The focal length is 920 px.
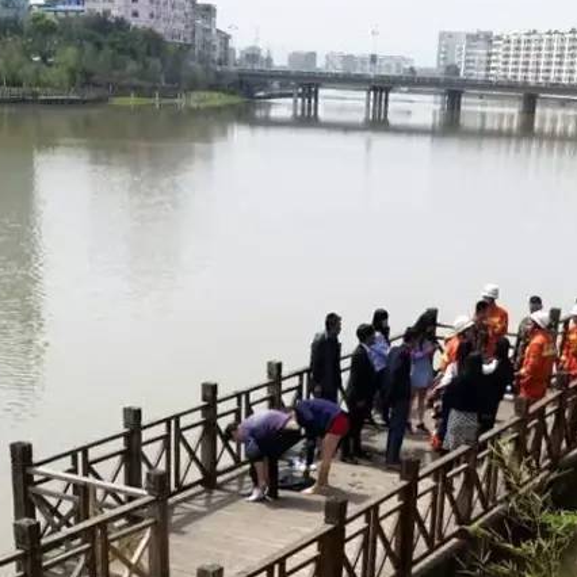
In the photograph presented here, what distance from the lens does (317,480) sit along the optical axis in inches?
326

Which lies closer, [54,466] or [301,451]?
[301,451]

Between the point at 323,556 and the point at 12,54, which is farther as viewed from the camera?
the point at 12,54

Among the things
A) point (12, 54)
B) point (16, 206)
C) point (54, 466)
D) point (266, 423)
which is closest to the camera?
point (266, 423)

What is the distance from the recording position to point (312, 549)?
281 inches

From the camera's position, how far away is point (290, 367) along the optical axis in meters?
15.5

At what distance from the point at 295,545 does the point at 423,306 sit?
1432cm

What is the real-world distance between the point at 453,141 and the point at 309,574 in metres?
63.7

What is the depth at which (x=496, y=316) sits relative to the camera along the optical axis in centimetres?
1004

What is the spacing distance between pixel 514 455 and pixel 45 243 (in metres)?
18.8

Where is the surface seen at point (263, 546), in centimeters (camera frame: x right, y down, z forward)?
(-20, 208, 733)

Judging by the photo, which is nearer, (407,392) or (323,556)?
(323,556)

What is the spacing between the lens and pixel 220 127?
228ft

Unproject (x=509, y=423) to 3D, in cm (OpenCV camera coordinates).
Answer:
(200, 122, 821)

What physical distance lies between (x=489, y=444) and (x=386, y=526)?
3.91 feet

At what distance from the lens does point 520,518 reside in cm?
724

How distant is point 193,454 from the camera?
27.0 ft

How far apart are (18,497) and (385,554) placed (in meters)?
2.84

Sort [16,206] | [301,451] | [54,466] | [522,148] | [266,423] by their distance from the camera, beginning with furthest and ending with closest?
[522,148] > [16,206] > [54,466] > [301,451] > [266,423]

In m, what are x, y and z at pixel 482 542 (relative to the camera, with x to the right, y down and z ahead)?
(1.69, 2.21, 7.88)

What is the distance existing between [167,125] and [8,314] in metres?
51.4

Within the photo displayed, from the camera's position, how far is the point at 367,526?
6583mm

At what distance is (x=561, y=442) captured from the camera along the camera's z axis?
9.43 metres
